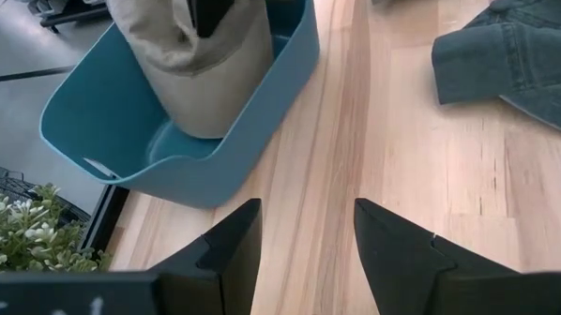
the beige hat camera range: 11 inches.
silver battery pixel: Silver battery not found.
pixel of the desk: <430, 158>
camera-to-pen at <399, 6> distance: Not visible.
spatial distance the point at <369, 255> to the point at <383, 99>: 9 inches.
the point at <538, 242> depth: 8 inches.
